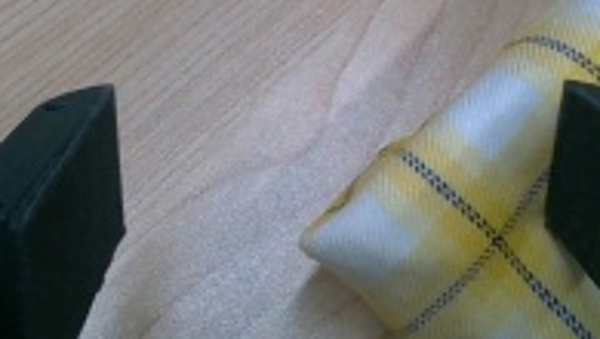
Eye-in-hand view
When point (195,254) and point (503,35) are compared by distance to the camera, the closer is point (195,254).
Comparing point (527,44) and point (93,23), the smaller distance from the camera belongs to point (527,44).
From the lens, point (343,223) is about 0.11 m away.
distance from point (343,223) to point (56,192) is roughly 0.05 m
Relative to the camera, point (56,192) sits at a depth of 0.07 m.
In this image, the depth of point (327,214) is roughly 0.11 m.
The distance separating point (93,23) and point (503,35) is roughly 0.09 m.
